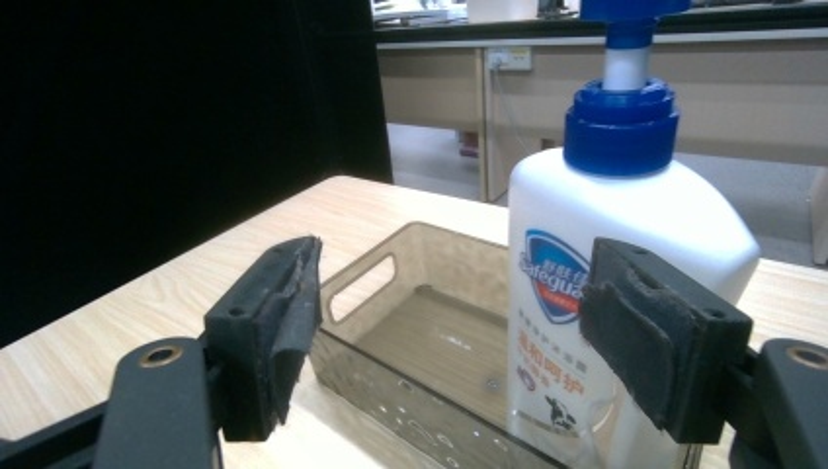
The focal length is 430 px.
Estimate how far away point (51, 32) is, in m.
0.95
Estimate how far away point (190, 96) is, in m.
1.21
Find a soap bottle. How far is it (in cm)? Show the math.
Pixel: (604, 188)
Edge pixels: (509, 232), (750, 235)
Apparent size = sqrt((750 - 509)^2 + (235 - 232)^2) = 241 px
Real size: about 8.6 cm
Depth = focal length * real size / apparent size = 430 * 8.6 / 241 = 15.3 cm
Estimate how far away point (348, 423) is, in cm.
31.5
